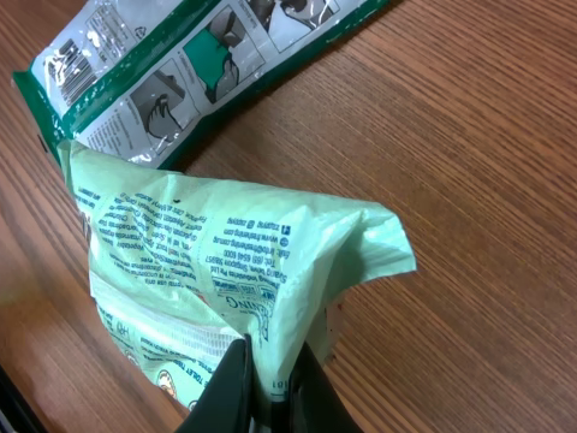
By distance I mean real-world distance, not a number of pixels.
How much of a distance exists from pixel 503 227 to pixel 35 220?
32.0 centimetres

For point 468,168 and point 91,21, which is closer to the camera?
point 468,168

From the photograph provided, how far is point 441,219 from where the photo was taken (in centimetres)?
20.1

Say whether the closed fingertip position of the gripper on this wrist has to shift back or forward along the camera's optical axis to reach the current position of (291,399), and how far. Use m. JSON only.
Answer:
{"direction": "back", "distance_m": 0.020}

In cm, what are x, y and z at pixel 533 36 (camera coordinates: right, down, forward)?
(11.5, -8.5, 18.7)

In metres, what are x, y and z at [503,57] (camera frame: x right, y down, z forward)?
(0.104, -0.077, 0.191)

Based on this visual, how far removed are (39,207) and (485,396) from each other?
0.323 metres

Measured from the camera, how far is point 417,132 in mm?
204

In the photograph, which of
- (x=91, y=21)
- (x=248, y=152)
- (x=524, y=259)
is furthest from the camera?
(x=91, y=21)

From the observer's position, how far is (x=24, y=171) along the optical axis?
299mm

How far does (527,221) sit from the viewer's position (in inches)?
7.46

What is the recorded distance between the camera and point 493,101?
193 mm

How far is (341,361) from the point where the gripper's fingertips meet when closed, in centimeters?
13.7

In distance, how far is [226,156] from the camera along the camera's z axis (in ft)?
0.789

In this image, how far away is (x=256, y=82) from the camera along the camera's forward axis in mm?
218

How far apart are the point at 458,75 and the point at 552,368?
0.148 metres

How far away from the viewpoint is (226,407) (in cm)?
6.2

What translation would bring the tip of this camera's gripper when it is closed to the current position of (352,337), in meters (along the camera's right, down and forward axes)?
(0.040, 0.032, 0.122)

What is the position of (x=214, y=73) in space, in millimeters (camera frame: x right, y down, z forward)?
(-43, -83, 224)

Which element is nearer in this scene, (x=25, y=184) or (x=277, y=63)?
(x=277, y=63)

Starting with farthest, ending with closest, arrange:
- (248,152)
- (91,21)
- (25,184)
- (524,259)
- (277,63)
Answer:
(25,184) > (91,21) > (248,152) > (277,63) > (524,259)

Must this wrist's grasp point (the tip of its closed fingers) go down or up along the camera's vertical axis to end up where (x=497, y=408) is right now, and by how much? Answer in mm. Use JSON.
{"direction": "down", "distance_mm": 60}

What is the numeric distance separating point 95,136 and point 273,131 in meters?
0.125

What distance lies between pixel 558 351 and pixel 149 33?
0.940 ft

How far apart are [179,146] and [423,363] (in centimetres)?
18.4

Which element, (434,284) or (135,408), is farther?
(135,408)

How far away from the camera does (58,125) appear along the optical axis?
10.49 inches
